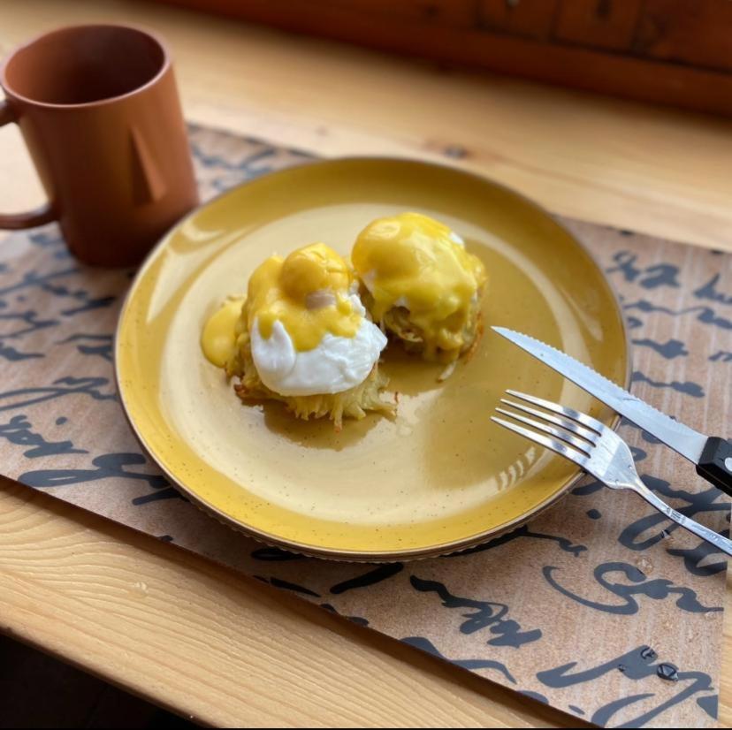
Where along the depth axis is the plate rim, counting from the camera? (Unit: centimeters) about 54.4 cm
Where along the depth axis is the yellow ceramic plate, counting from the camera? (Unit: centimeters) about 61.3 cm
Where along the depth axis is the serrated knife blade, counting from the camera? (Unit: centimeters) about 58.9 cm
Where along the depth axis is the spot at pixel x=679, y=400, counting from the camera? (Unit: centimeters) about 63.6 cm
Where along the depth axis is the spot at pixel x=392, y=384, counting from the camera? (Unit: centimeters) about 63.4 cm
